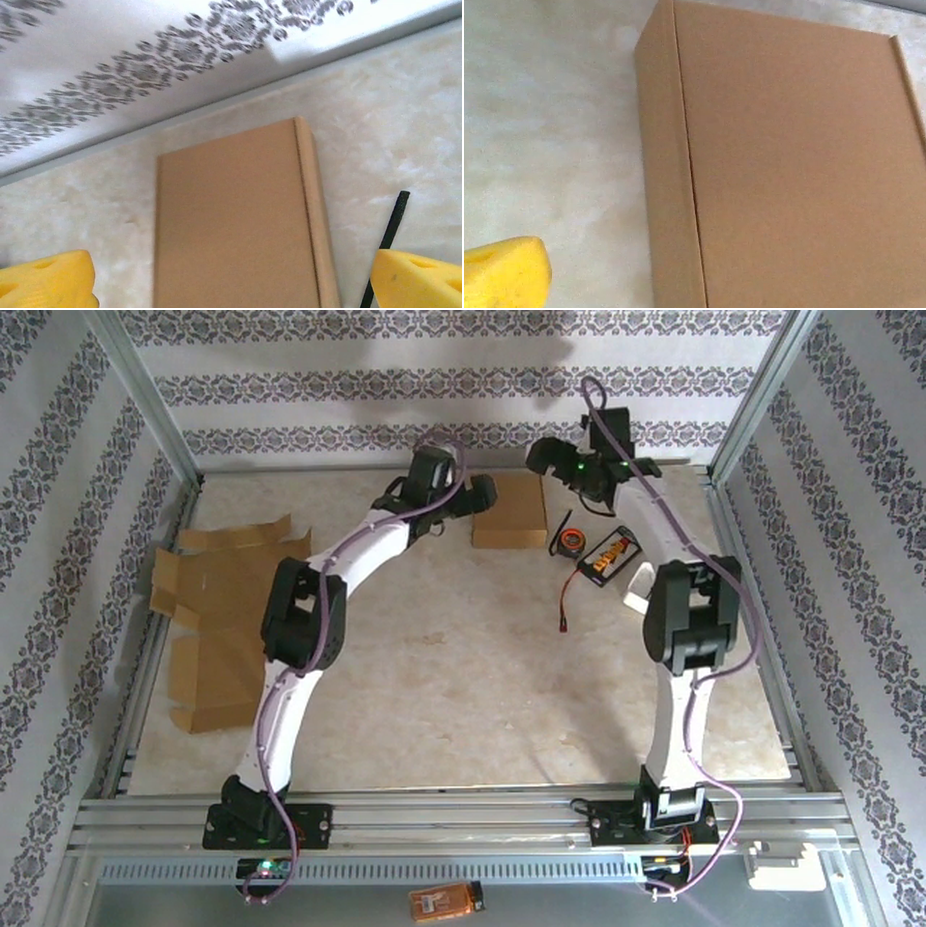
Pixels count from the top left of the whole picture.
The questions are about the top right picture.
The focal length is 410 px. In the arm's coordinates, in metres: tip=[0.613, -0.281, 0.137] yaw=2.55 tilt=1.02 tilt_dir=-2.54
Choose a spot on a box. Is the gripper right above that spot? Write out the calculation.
Box: pixel (796, 191)
Where the gripper would land: (622, 284)
Error right in the image: about 0.056 m
Error up in the image: about 0.037 m
Image right, in the arm's axes = (cos(yaw), sin(yaw)) = (cos(2.55), sin(2.55)) = (-0.830, 0.558)
Image up, in the arm's axes = (-sin(yaw), cos(yaw)) = (-0.558, -0.830)
Move = error right * image right + error up * image up = 0.056 * (-0.830, 0.558) + 0.037 * (-0.558, -0.830) = (-0.067, 0.001) m
New position = tip + move = (0.613, -0.281) + (-0.067, 0.001) = (0.546, -0.280) m
Length of the move = sqrt((-0.067)^2 + 0.001^2) = 0.067 m
Lined up (within 0.02 m)? 0.067 >= 0.02, so no
